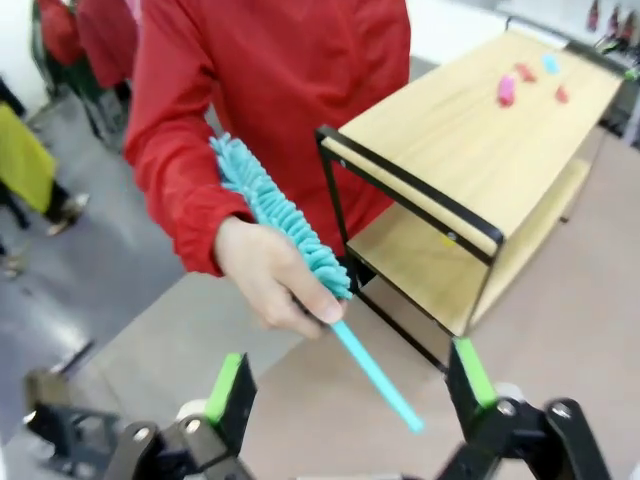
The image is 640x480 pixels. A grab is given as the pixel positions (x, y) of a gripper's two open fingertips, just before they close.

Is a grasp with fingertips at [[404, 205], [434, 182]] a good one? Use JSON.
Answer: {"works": true}

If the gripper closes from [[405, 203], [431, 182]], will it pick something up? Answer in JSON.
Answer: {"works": true}

